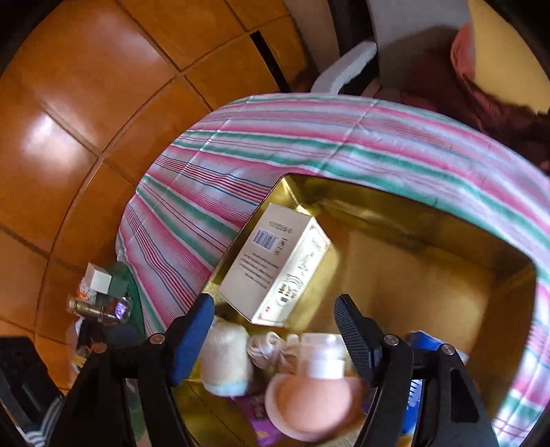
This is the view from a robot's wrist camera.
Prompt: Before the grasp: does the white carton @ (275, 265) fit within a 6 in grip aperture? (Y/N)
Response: Y

